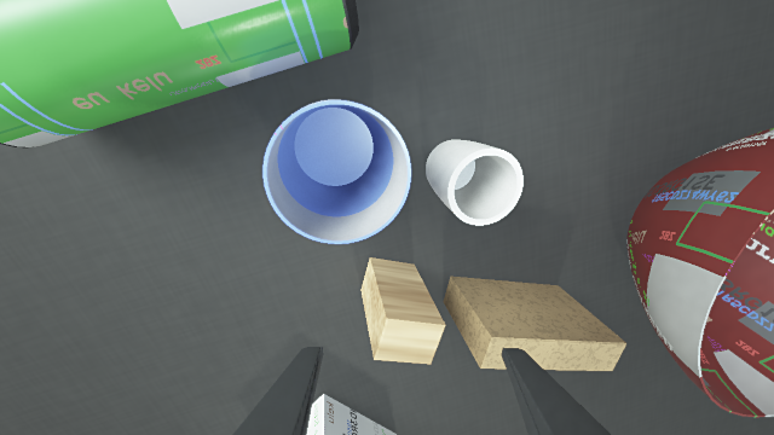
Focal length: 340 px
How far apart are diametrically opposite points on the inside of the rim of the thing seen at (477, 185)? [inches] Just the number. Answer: 1.2
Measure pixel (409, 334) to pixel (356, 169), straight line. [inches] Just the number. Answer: 3.4
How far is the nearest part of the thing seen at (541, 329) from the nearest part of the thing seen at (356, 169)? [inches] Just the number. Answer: 3.2
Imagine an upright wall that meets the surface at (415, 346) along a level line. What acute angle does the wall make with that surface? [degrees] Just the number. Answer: 90
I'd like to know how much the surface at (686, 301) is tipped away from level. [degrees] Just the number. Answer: 82
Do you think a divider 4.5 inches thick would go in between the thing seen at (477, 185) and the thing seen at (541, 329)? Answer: No
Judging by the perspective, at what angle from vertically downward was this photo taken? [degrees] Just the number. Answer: 23
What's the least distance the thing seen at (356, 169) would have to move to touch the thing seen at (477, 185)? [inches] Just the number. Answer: 0.9
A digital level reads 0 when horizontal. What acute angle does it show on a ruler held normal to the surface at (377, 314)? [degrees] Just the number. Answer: 0
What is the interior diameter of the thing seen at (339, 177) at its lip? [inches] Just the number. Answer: 1.9
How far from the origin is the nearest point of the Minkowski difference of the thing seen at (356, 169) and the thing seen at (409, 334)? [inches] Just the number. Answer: 1.7
